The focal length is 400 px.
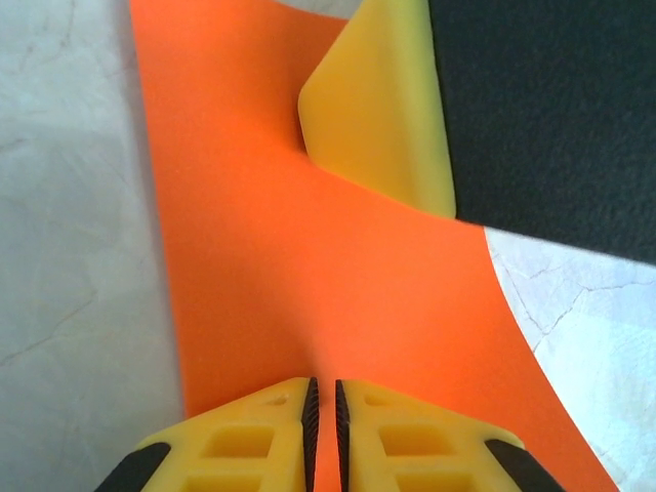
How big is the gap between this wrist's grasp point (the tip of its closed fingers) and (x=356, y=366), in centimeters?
1.2

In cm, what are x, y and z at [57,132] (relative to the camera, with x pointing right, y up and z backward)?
(-4.1, 1.8, -6.2)

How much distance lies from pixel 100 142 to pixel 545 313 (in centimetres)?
16.1

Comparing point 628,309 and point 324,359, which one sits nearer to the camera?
point 324,359

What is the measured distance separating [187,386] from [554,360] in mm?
153

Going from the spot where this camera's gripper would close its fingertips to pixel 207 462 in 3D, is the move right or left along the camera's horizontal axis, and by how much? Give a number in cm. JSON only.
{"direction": "left", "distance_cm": 1.8}

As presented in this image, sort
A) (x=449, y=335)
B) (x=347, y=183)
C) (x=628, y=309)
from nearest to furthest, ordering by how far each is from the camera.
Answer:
(x=347, y=183) < (x=449, y=335) < (x=628, y=309)

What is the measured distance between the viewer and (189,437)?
6.5 cm

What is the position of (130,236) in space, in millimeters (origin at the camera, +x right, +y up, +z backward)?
(-33, 2, -69)

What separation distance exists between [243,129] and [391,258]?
0.159ft

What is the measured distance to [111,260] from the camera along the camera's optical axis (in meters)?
0.068

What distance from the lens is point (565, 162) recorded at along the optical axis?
0.149 feet

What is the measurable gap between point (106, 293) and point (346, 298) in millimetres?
51

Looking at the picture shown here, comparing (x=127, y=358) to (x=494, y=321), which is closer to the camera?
(x=127, y=358)

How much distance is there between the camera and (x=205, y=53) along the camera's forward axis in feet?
0.238

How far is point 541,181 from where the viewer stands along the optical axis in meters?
0.048

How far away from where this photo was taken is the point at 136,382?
0.236 ft

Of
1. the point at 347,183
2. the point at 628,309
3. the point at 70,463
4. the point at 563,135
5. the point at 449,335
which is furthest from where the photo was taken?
the point at 628,309

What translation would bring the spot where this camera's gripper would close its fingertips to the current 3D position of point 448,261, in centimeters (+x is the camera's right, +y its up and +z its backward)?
(3.6, 3.1, -2.3)

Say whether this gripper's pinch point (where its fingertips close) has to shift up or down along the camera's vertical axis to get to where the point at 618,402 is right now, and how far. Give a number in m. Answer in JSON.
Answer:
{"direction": "down", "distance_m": 0.049}

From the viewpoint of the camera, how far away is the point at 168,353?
0.075 m

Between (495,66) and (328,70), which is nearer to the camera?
(495,66)

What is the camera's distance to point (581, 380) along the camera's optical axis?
184 millimetres

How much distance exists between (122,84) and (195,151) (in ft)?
0.050

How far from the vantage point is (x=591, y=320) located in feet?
0.604

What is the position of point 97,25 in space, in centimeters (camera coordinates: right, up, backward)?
(-3.6, 3.5, -6.3)

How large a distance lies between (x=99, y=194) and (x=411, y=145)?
5.0cm
